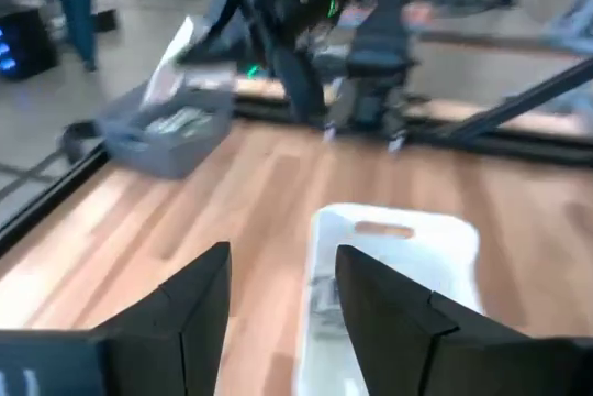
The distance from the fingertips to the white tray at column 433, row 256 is 28.0 cm.
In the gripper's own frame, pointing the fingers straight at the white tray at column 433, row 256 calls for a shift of 15.6 cm right and 11.0 cm down.
